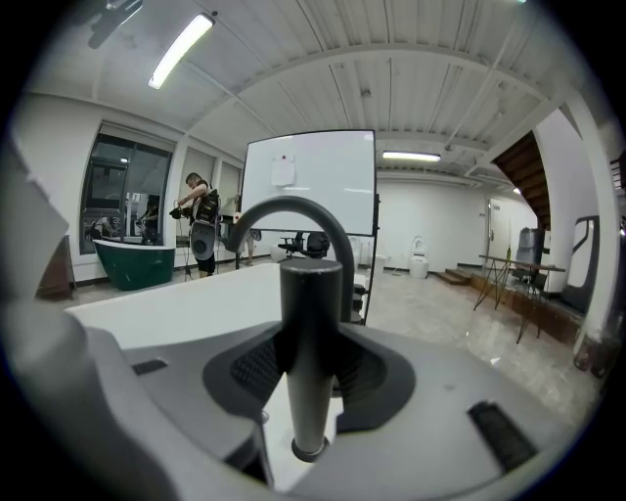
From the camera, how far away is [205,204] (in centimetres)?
154.1

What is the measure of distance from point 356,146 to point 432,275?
12.816 feet

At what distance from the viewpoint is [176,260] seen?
2313 millimetres

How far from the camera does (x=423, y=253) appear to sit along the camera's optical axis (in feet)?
10.789

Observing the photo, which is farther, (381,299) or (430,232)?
(430,232)

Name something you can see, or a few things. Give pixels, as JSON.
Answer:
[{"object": "ring holder", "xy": [308, 450]}]

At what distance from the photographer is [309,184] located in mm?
1150

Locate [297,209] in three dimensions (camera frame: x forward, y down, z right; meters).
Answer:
(0.205, -0.055, -0.020)

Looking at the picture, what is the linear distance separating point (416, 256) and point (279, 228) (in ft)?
11.899

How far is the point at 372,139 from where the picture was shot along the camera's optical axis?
1.003m

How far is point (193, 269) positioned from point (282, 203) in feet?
11.335

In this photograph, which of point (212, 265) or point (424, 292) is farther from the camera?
point (424, 292)

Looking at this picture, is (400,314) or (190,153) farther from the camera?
(190,153)

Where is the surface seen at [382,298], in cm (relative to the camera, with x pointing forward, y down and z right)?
(197.6, 74.0, 103.6)

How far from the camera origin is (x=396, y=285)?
8.572 ft

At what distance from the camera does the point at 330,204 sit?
1.127 m

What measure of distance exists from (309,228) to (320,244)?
7.613 feet

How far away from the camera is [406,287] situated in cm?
248.9
